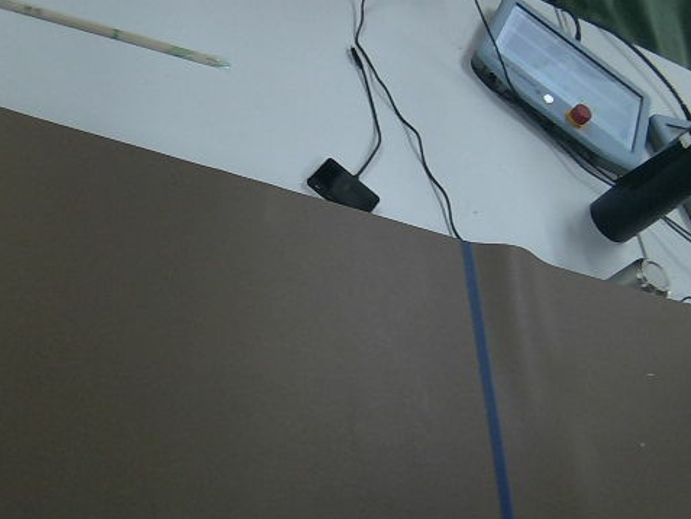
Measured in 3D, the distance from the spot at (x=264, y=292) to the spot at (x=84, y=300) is 12.2 centimeters.
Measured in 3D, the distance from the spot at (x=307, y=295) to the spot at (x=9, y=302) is 19.9 centimeters.
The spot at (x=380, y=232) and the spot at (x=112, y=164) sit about 21.8 centimeters from each other.
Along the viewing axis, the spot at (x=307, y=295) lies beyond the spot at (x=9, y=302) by 10.5 centimeters.
